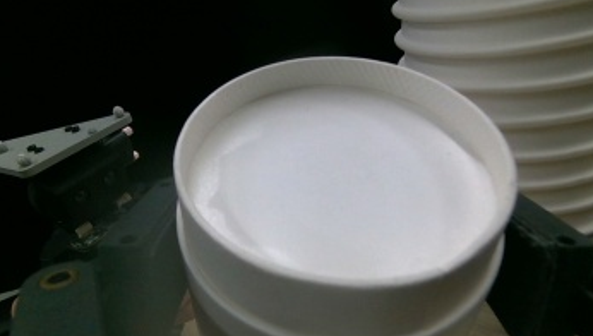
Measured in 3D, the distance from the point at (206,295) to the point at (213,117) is 4.0 cm.
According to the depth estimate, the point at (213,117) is 8.5 cm from the camera.
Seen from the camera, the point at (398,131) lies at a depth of 8.5 cm.
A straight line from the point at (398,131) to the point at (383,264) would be 3.5 cm long.
